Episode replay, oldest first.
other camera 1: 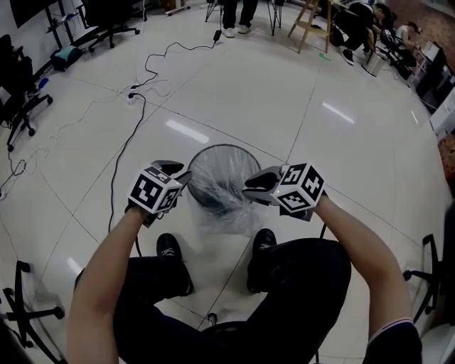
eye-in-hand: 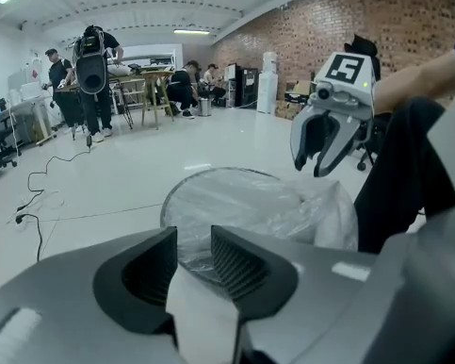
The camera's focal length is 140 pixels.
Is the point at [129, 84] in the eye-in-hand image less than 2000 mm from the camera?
Nope
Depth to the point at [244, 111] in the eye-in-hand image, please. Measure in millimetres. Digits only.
2996
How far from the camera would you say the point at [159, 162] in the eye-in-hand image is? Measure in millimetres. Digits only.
847
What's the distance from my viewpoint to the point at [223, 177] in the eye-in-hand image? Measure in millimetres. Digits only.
300
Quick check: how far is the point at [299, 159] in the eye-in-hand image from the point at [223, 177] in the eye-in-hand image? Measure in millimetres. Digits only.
152
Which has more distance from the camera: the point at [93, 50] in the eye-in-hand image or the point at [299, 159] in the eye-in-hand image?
point at [93, 50] in the eye-in-hand image
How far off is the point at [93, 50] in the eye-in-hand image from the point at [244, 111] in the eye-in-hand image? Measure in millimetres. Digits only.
2921
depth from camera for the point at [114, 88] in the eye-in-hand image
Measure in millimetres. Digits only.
2606
